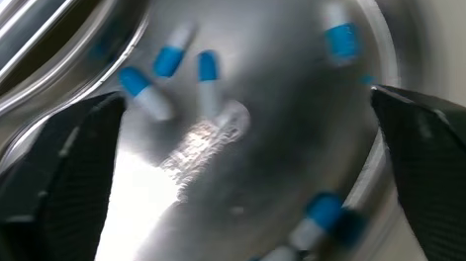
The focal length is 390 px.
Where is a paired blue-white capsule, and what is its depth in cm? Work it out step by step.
Position in the image: (170, 55)
Edges: (159, 75), (190, 22)
Apparent span = sqrt((190 - 159)^2 + (75 - 22)^2) = 61 px
Real span: about 2.2 cm
Distance from the camera = focal length * real span / apparent span = 390 * 2.2 / 61 = 14.1 cm
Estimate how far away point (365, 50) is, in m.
0.13
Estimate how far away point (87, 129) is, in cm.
7.6
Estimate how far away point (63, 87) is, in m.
0.13
